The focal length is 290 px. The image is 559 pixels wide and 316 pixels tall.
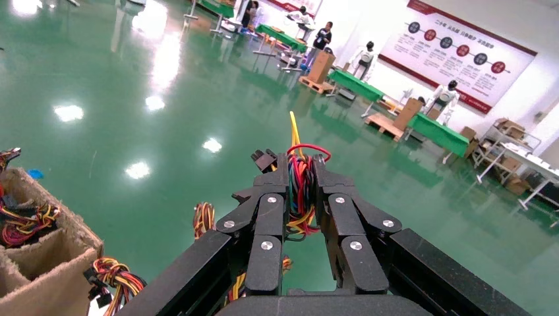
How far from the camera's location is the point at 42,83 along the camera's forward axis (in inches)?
100.85

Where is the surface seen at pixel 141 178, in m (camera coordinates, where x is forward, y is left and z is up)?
(2.177, 1.066, -0.133)

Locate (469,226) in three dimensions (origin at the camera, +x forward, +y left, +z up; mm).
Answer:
(4279, -2808, -975)

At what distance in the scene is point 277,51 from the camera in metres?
8.69

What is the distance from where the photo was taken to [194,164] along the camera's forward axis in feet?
8.58

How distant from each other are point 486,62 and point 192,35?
683.9cm

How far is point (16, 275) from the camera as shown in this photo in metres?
0.43

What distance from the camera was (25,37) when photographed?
3.06m

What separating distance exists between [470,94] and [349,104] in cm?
297.8

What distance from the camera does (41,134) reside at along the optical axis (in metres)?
2.08

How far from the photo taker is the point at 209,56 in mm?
5463

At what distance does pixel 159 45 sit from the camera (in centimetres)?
467.3

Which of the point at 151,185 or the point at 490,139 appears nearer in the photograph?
the point at 151,185

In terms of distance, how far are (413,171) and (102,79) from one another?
4913 millimetres

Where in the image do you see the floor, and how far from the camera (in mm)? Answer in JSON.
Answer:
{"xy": [132, 99], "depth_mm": 3015}

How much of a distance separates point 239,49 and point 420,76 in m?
4.67

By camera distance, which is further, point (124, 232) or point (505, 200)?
point (505, 200)

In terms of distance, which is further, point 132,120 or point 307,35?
point 307,35
